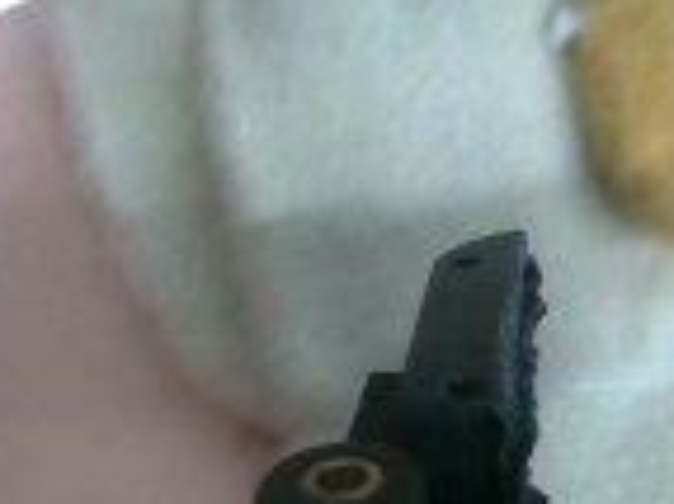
farther item, the surface at (30, 237) vs the surface at (322, 289): The surface at (30, 237)
the surface at (110, 327) vs the glove at pixel (337, 134) closest: The glove at pixel (337, 134)
relative depth the surface at (129, 2) wrt the surface at (318, 167): 28 mm
estimated depth of the surface at (402, 336): 102 mm
range to the surface at (648, 284): 112 mm
point-to-point distance the surface at (110, 327)–the glove at pixel (337, 134): 56 mm
